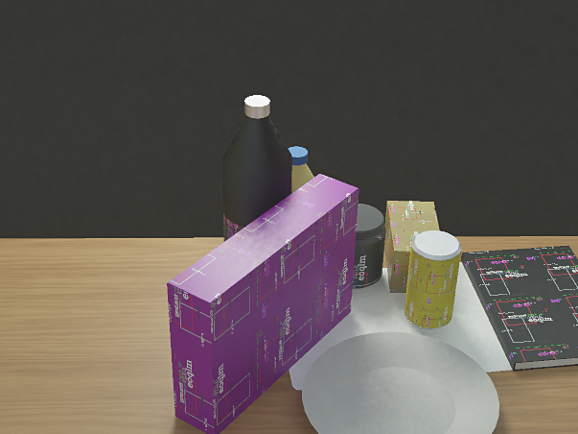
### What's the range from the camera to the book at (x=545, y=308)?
4.4 ft

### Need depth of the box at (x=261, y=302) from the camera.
3.8 ft

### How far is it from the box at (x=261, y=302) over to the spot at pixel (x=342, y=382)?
0.6 ft

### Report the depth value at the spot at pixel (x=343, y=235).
4.2 ft

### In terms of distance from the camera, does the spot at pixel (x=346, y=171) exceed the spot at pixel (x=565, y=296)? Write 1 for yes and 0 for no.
1

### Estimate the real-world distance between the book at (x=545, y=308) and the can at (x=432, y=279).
0.6 ft

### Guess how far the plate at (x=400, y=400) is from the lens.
4.0 ft

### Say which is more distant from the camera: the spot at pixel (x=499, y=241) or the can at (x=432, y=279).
The spot at pixel (x=499, y=241)

